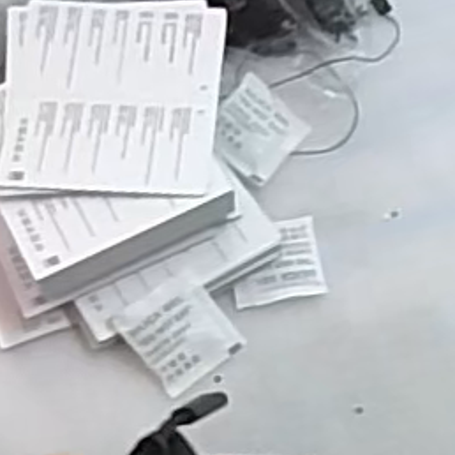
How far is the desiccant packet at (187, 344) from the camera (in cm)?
43.2
